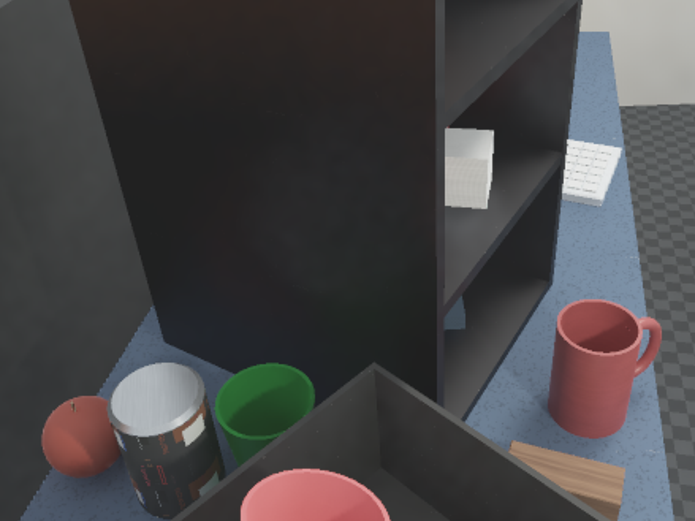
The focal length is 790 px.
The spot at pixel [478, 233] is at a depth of 64.3 centimeters.
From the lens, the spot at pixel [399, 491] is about 65.1 centimeters away.
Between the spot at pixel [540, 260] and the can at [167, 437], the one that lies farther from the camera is the spot at pixel [540, 260].
